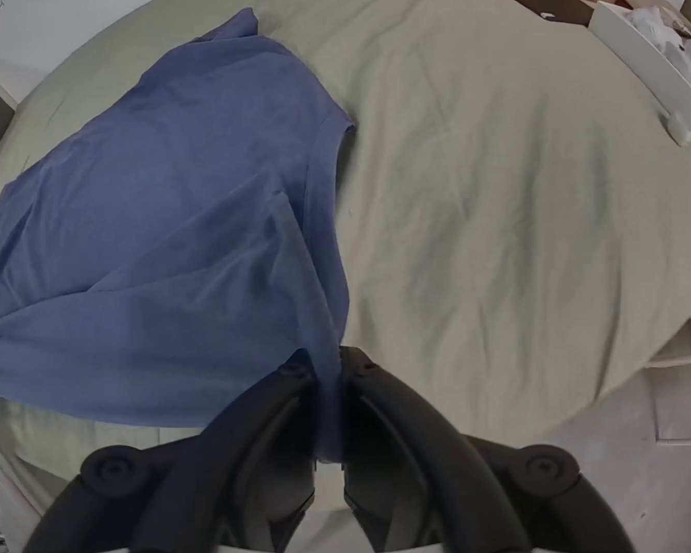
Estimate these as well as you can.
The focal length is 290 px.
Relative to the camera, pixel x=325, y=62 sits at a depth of twenty-five centimetres.
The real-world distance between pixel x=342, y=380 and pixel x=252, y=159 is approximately nineteen centimetres.
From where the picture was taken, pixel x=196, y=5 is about thirty-seven centimetres away.
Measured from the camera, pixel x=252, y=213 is twenty centimetres away.
